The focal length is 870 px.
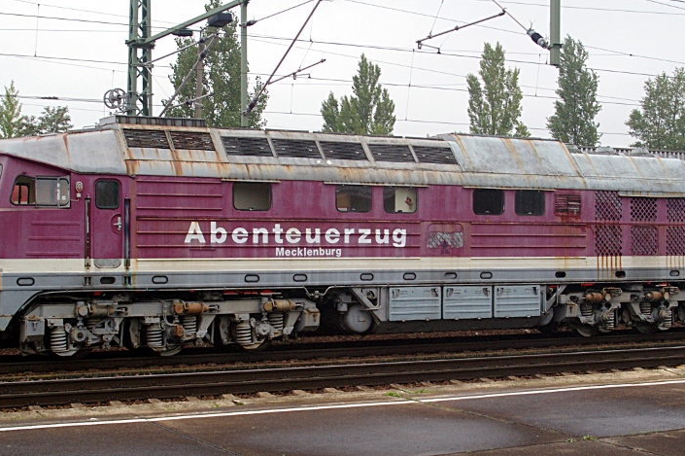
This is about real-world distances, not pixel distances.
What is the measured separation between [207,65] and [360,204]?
32724mm

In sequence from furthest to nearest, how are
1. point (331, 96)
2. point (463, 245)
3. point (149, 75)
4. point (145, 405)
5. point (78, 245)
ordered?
1. point (331, 96)
2. point (149, 75)
3. point (463, 245)
4. point (78, 245)
5. point (145, 405)

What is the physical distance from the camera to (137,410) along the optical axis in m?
11.0

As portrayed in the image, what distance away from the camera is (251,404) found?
1157 centimetres

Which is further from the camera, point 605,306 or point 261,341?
point 605,306

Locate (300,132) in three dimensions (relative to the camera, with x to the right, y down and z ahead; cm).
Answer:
(-78, -177, 1624)

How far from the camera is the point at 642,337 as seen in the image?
19010mm

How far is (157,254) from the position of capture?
14.7 m

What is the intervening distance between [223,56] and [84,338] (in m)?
34.6

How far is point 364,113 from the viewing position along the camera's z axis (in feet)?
201

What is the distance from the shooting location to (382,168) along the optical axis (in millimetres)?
16406

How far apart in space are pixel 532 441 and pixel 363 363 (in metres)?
6.40

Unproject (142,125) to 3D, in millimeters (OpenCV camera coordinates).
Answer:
(-3460, -1761, 15103)

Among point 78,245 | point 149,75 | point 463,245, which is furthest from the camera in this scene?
point 149,75

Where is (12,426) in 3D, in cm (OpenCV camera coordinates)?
(-373, 224, 975)

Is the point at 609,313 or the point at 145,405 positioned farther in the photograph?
the point at 609,313

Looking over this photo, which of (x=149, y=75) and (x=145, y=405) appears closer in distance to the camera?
(x=145, y=405)

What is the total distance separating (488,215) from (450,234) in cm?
95

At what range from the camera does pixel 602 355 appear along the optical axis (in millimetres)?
15897

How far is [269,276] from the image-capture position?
15.5m

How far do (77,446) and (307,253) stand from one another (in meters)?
7.52

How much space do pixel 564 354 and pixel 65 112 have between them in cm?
4876

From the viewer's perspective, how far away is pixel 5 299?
537 inches
